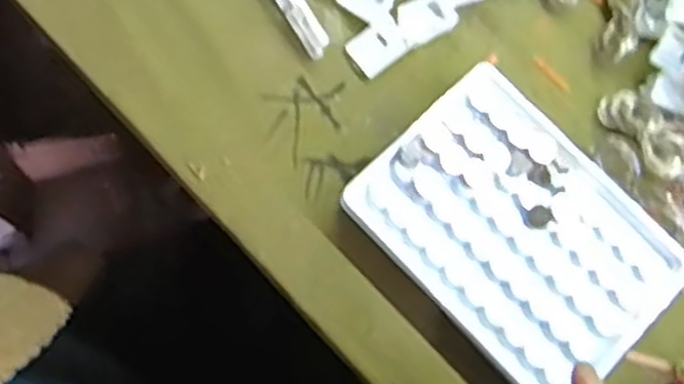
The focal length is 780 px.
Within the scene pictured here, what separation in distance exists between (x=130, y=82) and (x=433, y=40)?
0.146 meters

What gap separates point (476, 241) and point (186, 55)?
0.524ft

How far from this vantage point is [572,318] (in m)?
0.336

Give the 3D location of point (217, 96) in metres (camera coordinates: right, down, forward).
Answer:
(-0.059, -0.045, 0.361)

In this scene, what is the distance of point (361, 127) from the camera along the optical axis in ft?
1.192

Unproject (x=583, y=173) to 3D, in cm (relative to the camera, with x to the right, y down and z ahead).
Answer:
(10.8, -0.9, 34.8)

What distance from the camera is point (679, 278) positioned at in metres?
0.343

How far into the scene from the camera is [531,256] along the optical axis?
1.117 ft

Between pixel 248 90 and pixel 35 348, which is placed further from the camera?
pixel 35 348

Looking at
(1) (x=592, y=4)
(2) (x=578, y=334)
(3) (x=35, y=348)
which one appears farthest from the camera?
(3) (x=35, y=348)

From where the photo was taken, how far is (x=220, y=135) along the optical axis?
0.357 m

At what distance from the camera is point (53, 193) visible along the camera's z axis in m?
1.032

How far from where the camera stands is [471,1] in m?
0.379

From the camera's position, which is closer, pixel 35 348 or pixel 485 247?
pixel 485 247

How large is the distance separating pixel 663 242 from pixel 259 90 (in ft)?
0.639

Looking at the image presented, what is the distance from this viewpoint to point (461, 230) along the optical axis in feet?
1.115

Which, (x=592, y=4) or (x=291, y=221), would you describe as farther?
(x=592, y=4)

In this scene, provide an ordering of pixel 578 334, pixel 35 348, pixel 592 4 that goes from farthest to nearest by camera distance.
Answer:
pixel 35 348 > pixel 592 4 > pixel 578 334

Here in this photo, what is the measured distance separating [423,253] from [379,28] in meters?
0.112

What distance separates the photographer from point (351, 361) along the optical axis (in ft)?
1.124

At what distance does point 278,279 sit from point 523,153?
0.122m

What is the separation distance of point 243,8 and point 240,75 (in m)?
0.035

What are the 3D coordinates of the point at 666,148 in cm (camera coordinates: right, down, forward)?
(14.9, -2.0, 36.0)
